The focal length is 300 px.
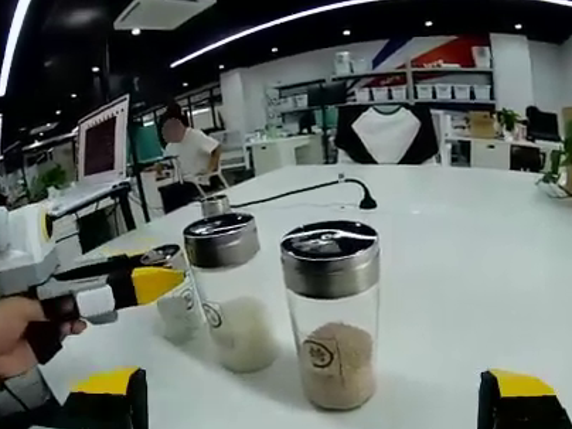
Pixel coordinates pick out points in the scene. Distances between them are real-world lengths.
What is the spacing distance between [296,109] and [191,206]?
5267 mm

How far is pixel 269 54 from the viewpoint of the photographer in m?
5.642

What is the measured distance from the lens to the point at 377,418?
0.157 m

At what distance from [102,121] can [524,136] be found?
10.584 feet

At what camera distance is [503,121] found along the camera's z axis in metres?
2.352

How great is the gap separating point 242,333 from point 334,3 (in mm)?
4093

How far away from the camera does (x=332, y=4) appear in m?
3.136

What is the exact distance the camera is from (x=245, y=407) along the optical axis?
0.183 metres

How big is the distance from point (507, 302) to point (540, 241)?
204 millimetres

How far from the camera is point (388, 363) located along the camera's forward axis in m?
0.205

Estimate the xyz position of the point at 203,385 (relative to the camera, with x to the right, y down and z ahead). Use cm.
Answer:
(-7.1, 13.7, 20.7)

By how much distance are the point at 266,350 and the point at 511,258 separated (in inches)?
13.39

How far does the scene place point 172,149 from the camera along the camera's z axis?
7.968 feet

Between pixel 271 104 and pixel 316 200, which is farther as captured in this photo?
pixel 271 104

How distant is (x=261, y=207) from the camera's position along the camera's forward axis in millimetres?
713

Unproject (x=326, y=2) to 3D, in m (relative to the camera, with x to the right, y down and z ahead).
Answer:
(0.476, -2.990, 3.371)

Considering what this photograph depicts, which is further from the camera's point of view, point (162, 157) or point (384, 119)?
point (162, 157)

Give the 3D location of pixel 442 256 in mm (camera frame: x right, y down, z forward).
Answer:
(209, 55, 358)

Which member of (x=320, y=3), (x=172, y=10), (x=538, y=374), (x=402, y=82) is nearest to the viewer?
(x=538, y=374)

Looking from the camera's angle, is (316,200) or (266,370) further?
(316,200)

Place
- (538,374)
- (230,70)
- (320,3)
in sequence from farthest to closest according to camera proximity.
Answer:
1. (230,70)
2. (320,3)
3. (538,374)

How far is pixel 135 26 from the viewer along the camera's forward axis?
2631 mm

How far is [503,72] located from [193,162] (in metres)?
4.730
